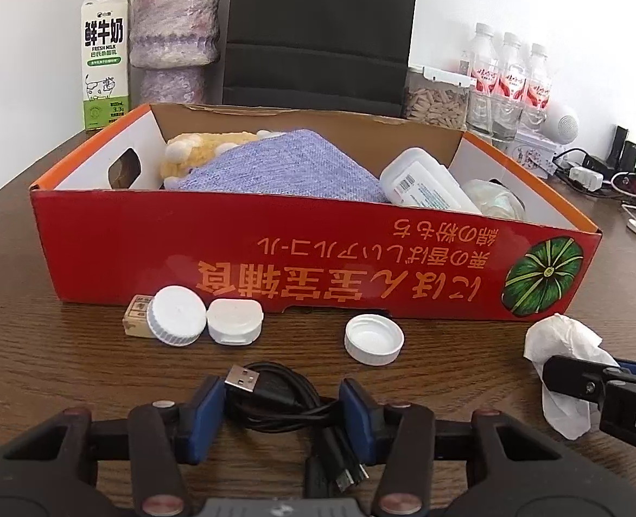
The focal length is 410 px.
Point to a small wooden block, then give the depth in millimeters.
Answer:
[138,312], 187 millimeters

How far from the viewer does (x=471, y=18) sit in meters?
0.58

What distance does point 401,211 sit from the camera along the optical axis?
187mm

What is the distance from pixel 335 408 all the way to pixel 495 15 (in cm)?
72.9

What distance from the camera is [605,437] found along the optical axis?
163 millimetres

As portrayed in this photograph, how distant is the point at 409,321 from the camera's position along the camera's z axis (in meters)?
0.23

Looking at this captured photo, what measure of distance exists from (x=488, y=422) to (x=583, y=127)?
0.87 m

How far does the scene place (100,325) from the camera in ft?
0.63

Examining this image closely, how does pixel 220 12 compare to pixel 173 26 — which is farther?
pixel 220 12

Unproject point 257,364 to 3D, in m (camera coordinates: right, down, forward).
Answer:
(-0.026, 0.046, 0.169)

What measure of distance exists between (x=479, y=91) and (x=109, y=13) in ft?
1.85

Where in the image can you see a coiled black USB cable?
(281, 404)

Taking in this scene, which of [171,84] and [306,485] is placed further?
[171,84]

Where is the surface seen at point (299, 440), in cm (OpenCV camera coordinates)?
(-0.7, 7.3, 15.1)

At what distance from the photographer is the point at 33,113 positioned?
0.59m

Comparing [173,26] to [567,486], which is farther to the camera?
[173,26]

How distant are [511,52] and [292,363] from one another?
2.225 feet

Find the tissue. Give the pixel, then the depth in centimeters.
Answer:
(564, 348), 18.0 centimeters

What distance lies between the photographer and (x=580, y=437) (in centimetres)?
16.4

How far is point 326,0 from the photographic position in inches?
18.71
